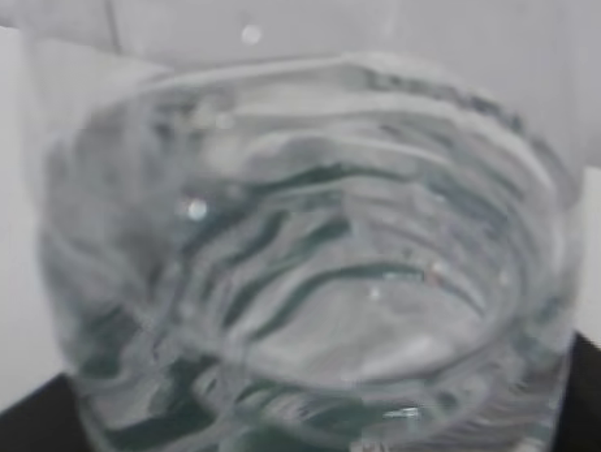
I need the actual distance from pixel x=184, y=54 to pixel x=588, y=300, not the on-screen one.
A. 34.5 inches B. 5.3 inches C. 18.5 inches D. 9.9 inches
D
Depth of pixel x=588, y=300 from the viewer?
A. 8.7 inches B. 6.1 inches C. 4.3 inches
A
what depth is pixel x=51, y=401 at
A. 6.2 inches B. 3.2 inches
B
Could you estimate how far pixel x=64, y=397 is from the camera?
A. 3.2 inches B. 5.2 inches C. 2.0 inches D. 1.2 inches
A
Say whether pixel x=589, y=390 sits closer to the lens than pixel x=184, y=54 does.
A. No B. Yes
B
What is the Euclidean distance between pixel x=142, y=396 and pixel x=64, y=397?
0.4 inches.
depth from camera for pixel x=27, y=416
A. 30.7 inches B. 3.1 inches C. 14.2 inches D. 6.6 inches
B
